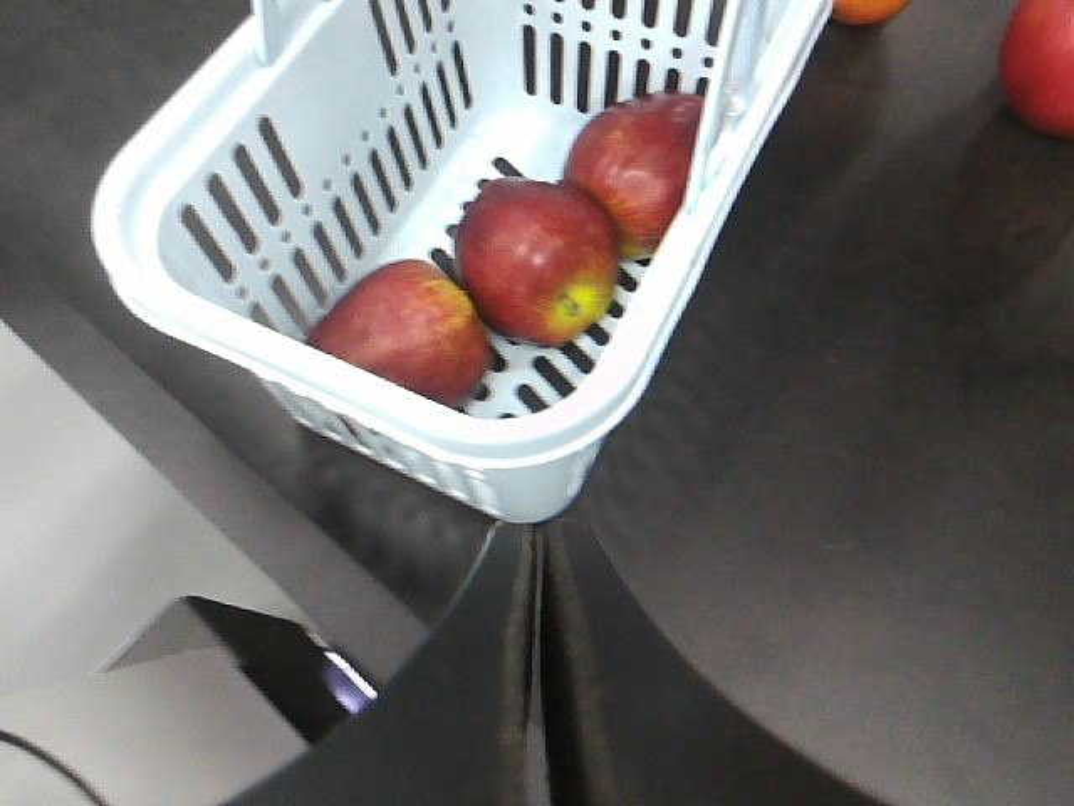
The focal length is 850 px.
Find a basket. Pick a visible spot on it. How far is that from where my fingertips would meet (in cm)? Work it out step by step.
Where the fingertips would meet: pixel (536, 594), depth ≈ 12.0 cm
Basket: pixel (170, 252), depth ≈ 29.1 cm
Forward = object depth − fingertip depth = 29.1 − 12.0 = 17.1 cm
Right of the fingertips ≈ -12.5 cm
Down from the fingertips ≈ -7.4 cm
Total distance = √(forward² + right² + down²) = √(17.1² + (-12.5)² + (-7.4)²) = 22.4 cm
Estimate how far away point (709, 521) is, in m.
0.355
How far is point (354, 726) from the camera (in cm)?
7.3
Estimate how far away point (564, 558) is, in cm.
10.6
